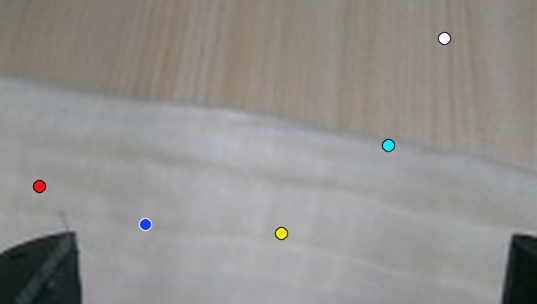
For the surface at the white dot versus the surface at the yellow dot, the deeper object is the surface at the white dot.
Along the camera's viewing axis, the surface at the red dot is 15 centimetres out.
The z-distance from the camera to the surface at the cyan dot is 16 centimetres.
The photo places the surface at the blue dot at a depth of 15 centimetres.
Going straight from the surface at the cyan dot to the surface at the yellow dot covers 3 centimetres.
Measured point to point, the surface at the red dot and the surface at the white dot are 11 centimetres apart.
